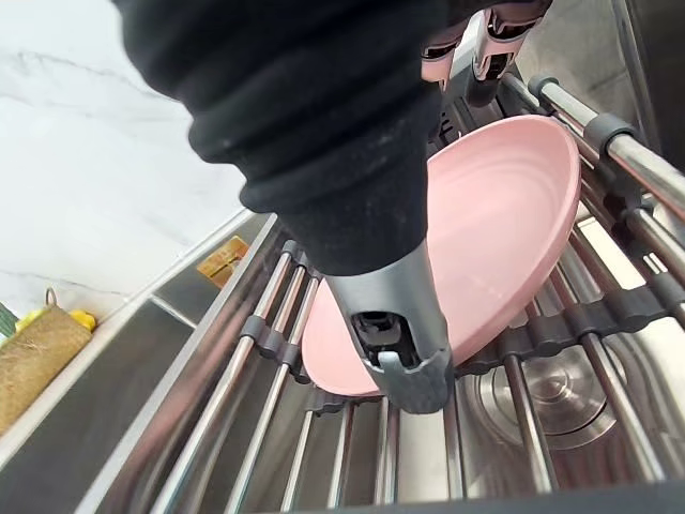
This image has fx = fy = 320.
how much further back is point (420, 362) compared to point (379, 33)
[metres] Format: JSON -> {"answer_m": 0.037}
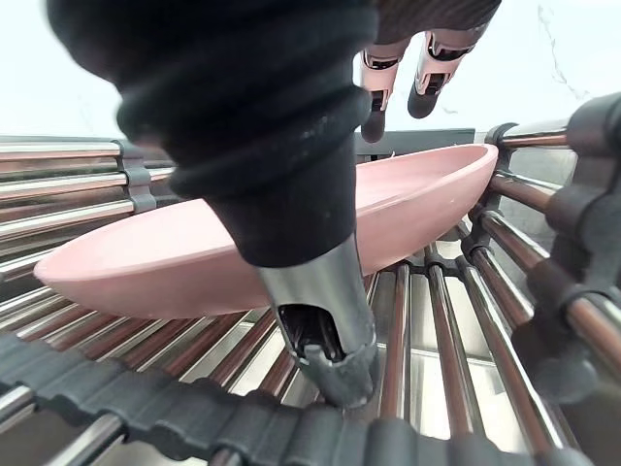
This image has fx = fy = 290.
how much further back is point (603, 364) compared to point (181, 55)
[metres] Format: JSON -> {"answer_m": 0.021}
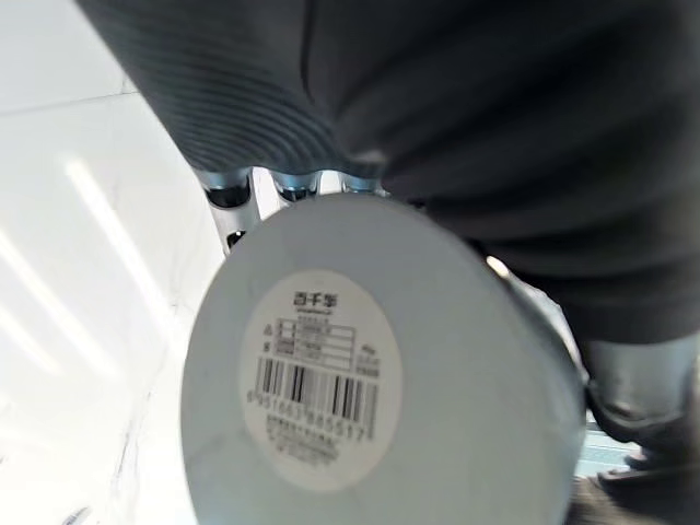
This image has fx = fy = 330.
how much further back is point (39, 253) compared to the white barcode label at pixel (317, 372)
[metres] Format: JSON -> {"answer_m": 0.391}
